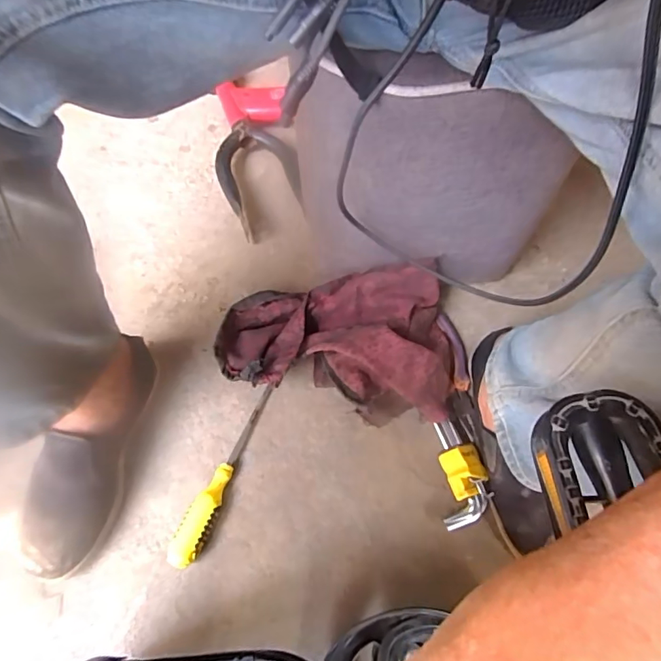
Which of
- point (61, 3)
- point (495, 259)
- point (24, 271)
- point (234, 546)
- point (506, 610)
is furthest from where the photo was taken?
point (495, 259)

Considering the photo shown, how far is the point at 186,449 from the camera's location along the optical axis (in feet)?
1.825

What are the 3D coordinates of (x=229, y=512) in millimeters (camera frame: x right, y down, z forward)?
(-110, 199, 520)

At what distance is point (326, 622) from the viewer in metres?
0.466

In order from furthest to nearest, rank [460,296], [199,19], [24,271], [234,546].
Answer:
[460,296] > [234,546] > [24,271] > [199,19]

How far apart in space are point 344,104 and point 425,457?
0.380m

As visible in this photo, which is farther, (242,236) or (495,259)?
(242,236)

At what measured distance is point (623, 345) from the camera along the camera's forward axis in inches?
10.20

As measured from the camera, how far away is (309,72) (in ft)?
0.932

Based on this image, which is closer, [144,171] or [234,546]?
[234,546]

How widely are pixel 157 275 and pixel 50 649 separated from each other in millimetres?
442

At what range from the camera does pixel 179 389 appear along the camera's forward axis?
59.6 cm

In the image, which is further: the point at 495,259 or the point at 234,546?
the point at 495,259

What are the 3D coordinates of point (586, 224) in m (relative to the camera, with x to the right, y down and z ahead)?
(0.394, -0.162, 0.730)

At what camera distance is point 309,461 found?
0.535 meters

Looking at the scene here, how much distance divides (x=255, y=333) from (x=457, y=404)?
0.857 feet

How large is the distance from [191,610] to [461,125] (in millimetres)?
523

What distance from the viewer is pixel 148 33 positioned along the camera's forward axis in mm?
284

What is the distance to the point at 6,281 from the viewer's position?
0.318 m

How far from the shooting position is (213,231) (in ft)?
2.372

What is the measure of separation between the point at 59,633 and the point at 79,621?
2.4 cm

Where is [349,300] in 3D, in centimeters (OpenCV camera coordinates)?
(2.4, -3.5, 58.1)

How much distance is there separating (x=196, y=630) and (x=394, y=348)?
0.347m
